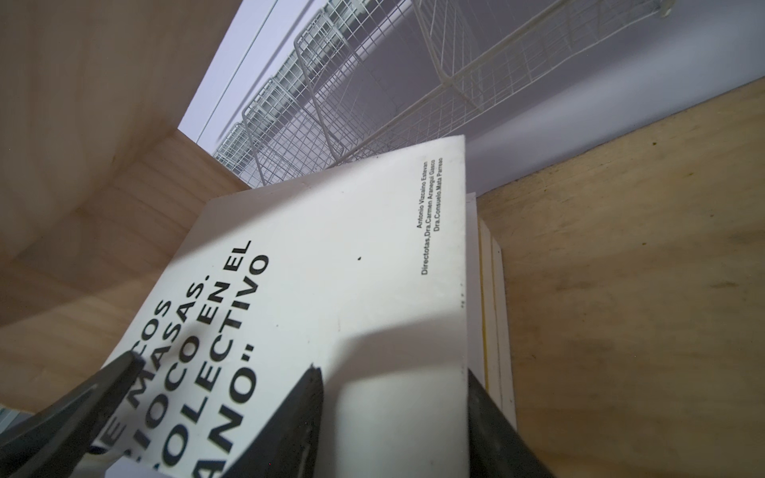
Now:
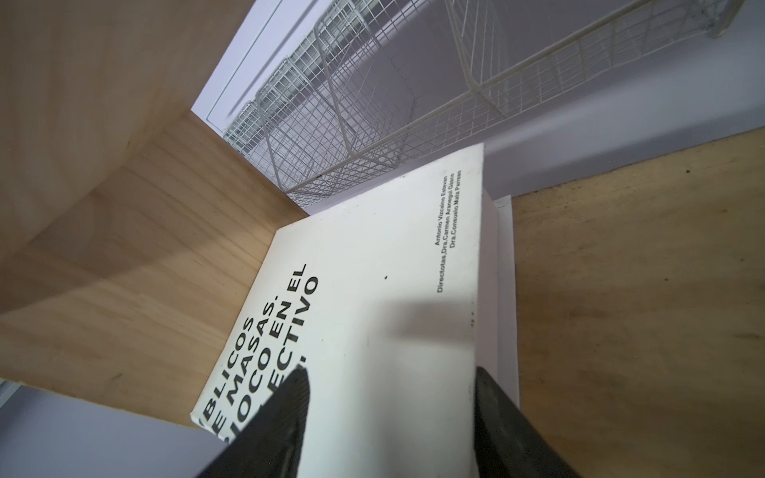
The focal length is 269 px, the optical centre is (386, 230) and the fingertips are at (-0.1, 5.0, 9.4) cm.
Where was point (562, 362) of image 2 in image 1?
[553, 336]
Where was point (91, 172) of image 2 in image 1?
[76, 185]
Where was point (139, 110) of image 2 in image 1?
[123, 120]
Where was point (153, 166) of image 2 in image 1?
[141, 183]
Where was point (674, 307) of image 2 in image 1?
[654, 268]
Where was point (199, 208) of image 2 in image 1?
[187, 222]
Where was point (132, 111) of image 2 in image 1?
[116, 120]
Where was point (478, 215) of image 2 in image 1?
[463, 201]
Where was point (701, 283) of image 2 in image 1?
[677, 242]
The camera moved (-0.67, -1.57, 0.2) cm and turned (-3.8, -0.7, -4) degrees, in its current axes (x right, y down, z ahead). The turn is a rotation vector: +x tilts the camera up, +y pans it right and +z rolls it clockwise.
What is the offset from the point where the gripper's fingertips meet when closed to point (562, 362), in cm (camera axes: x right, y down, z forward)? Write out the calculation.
Match in image 1: (553, 336)
Lens distortion: small
Without the rotation = (553, 336) rotated by (3.8, 0.7, 4) degrees = (546, 328)
Parallax in y = 328 - 362 = -34 px
Pixels from centre = 328 - 230 = 98 px
Depth = (focal length · move down - pixels from centre · move ahead) / parallax = (269 · (-1.57) - 98 · 0.2) / (-34) = (-422.33 - 19.6) / (-34) = -441.93 / (-34) = 13.0 cm
Right of the camera ≈ 8.5 cm
Down from the camera ≈ 6.0 cm
From the fingertips = (right, down, depth) - fingertips = (8.5, 6.0, 13.0) - (-0.1, 5.0, 9.4) = (8.6, 1.0, 3.6) cm
Between the fingers? no
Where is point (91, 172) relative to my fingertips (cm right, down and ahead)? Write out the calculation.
Match in image 1: (76, 185)
Lens distortion: small
Without the rotation = (76, 185) rotated by (3.8, 0.7, 4) degrees = (83, 146)
Parallax in y = 146 - 172 = -26 px
Pixels from centre = 146 - 230 = -84 px
Depth = (focal length · move down - pixels from centre · move ahead) / parallax = (269 · (-1.57) - (-84) · 0.2) / (-26) = (-422.33 - (-16.8)) / (-26) = -405.53 / (-26) = 15.6 cm
Right of the camera ≈ -17.2 cm
Down from the camera ≈ -3.1 cm
From the fingertips = (right, down, depth) - fingertips = (-17.2, -3.1, 15.6) - (-0.1, 5.0, 9.4) = (-17.1, -8.1, 6.2) cm
Between the fingers? no
